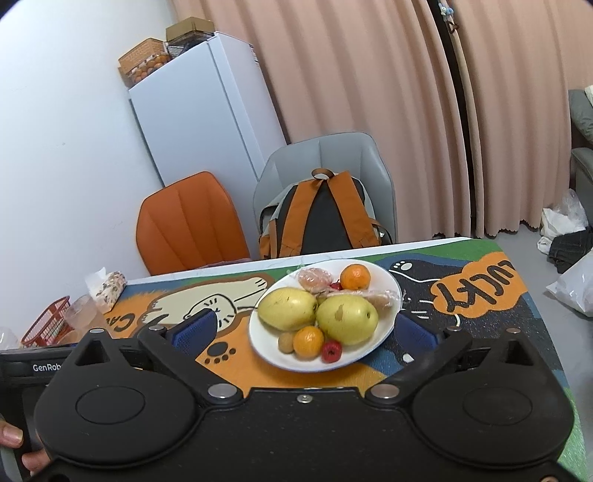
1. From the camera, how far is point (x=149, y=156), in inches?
45.4 in
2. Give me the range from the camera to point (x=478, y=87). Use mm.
1055 mm
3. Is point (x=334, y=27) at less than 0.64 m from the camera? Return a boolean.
false
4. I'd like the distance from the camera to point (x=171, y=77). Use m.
0.925 m
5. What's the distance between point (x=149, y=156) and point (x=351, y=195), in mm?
1029 mm
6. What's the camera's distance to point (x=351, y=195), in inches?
29.0 in
